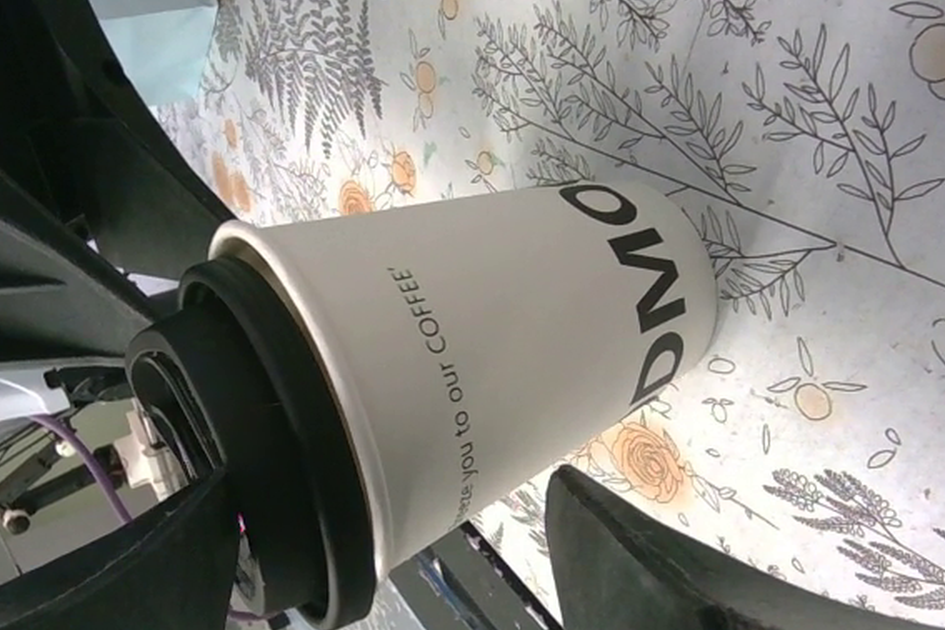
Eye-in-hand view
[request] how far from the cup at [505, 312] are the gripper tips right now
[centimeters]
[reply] 4.1
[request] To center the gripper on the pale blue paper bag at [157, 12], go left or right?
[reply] left
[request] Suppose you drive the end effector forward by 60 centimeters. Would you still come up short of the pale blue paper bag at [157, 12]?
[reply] no
